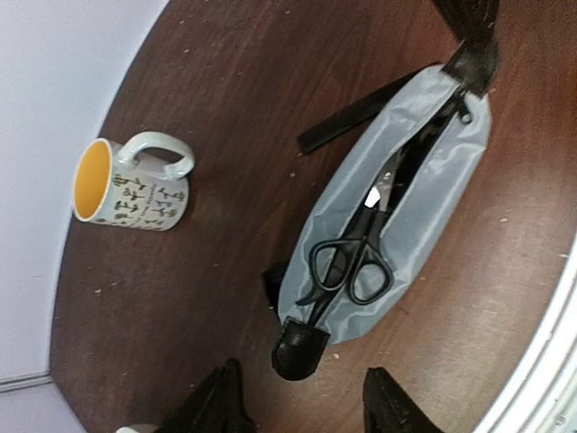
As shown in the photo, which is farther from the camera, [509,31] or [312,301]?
[509,31]

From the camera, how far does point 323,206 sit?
0.183m

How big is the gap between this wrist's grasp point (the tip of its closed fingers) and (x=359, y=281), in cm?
9.0

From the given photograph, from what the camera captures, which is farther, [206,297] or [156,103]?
[156,103]

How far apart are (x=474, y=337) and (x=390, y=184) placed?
0.167 meters

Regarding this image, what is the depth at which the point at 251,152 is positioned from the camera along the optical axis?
0.320 m

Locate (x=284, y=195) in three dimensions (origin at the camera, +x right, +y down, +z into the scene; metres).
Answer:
(-0.012, -0.030, 0.300)

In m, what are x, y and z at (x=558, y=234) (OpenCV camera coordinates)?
(0.236, 0.009, 0.204)

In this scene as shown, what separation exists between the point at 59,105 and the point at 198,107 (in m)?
0.337

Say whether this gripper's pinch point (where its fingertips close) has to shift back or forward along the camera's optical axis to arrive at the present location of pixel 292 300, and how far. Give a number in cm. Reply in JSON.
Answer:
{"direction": "forward", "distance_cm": 9.1}

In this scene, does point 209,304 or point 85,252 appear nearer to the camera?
point 209,304

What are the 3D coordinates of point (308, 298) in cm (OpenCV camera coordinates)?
(0.7, 4.3, 17.8)

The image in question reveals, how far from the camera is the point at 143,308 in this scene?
1.161 feet

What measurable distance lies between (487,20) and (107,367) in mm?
577

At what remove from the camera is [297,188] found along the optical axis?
0.297 metres

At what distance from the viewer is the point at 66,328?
42.9 cm

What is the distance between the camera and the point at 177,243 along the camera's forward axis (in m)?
0.343

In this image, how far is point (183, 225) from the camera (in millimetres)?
342

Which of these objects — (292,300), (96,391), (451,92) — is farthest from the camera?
(96,391)

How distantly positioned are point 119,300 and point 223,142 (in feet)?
0.870

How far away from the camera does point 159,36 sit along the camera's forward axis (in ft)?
1.386

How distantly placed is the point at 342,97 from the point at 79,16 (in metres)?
0.520

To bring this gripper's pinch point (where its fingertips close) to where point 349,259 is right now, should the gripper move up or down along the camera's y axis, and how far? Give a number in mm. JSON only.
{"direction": "up", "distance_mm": 33}

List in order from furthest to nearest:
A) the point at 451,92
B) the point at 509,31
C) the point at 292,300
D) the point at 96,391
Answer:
the point at 96,391 → the point at 509,31 → the point at 292,300 → the point at 451,92

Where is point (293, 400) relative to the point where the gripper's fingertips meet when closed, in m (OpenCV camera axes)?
(-0.005, 0.125, 0.180)

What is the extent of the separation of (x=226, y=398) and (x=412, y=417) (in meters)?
0.051

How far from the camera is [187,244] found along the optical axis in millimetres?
337
